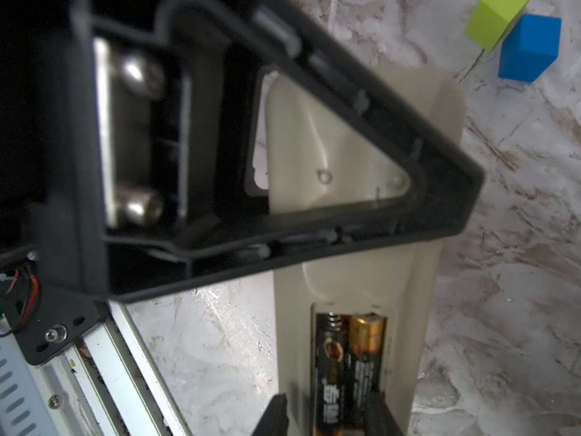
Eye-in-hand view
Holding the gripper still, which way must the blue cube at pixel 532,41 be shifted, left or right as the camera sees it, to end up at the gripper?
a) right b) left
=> b) left
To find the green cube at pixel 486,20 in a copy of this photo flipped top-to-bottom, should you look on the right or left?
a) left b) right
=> b) right
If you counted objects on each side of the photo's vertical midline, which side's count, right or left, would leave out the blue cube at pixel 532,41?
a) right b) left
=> b) left
